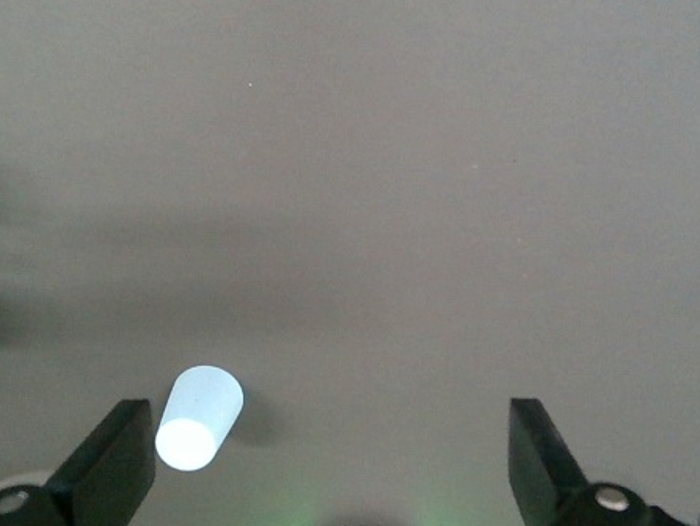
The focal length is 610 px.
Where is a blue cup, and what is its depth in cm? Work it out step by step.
Pixel: (198, 415)
Endpoints: (173, 466), (221, 369)
Size in pixels = sqrt((221 - 173)^2 + (466 - 369)^2) = 108 px
True size: about 10.6 cm
Distance = focal length * true size / size in pixels = 610 * 10.6 / 108 = 59.9 cm
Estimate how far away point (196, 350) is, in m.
0.634
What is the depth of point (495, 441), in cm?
66.1
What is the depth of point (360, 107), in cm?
56.1
